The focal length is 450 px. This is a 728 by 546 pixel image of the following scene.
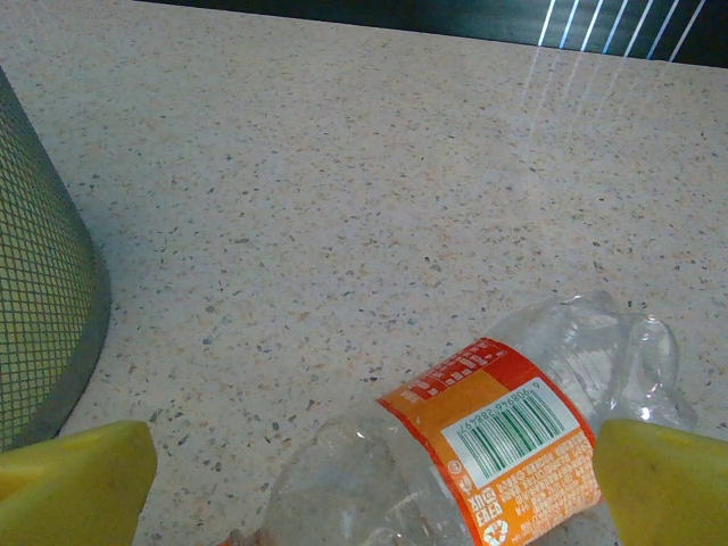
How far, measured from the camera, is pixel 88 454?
7.3 cm

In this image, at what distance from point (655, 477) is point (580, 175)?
0.237m

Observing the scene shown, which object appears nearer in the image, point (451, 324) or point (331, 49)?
point (451, 324)

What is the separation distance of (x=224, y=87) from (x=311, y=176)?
0.420ft

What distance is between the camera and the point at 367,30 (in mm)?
402

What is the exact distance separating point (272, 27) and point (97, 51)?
14.7 cm

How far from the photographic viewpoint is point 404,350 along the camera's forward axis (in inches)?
7.64

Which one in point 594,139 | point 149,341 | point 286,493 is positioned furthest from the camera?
point 594,139

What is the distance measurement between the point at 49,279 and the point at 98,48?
11.91 inches

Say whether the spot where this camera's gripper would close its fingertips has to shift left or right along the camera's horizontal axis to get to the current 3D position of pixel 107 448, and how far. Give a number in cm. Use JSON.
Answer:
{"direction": "left", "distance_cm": 4.7}

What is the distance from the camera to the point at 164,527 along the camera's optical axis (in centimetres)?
14.9

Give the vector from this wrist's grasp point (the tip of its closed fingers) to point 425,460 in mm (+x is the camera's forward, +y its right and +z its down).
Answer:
(19, 14, 12)

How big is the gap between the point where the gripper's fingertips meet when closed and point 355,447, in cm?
3.0

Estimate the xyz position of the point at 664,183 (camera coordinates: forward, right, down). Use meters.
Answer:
(0.272, 0.185, -0.058)

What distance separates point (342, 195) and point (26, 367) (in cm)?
16.8

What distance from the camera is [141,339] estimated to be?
0.194 m

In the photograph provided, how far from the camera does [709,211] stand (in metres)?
0.258

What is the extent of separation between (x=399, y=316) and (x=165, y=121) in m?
0.219

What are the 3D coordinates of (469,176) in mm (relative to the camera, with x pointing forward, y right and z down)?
(272, 63, -61)

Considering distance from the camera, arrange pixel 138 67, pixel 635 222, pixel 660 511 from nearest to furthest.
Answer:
pixel 660 511, pixel 635 222, pixel 138 67

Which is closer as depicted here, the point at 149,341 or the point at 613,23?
the point at 149,341

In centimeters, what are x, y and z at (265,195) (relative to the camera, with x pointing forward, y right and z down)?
(25.6, -5.8, -4.7)

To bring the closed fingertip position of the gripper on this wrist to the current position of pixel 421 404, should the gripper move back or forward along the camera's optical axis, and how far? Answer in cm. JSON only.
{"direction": "forward", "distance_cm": 3.3}

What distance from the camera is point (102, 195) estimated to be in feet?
0.831

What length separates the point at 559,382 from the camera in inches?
4.88

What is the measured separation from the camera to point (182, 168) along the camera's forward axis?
269 millimetres

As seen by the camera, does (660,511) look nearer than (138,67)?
Yes
